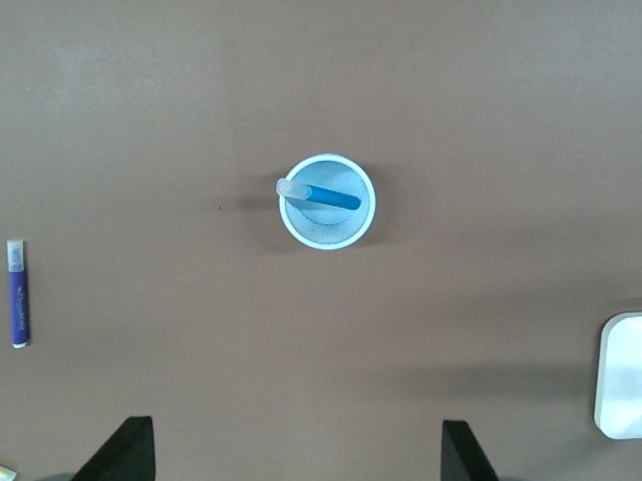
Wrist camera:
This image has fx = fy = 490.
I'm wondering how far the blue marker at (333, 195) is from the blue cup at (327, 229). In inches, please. I get 1.8 inches.
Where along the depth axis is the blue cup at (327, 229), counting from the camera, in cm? About 53.7 centimetres from the camera.
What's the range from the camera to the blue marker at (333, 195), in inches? About 19.9 inches from the camera.
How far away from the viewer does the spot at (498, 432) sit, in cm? Depth: 61.8 centimetres.
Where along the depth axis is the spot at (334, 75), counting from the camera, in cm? The camera is 52.7 centimetres from the spot at (334, 75).
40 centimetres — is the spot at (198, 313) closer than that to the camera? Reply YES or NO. NO.
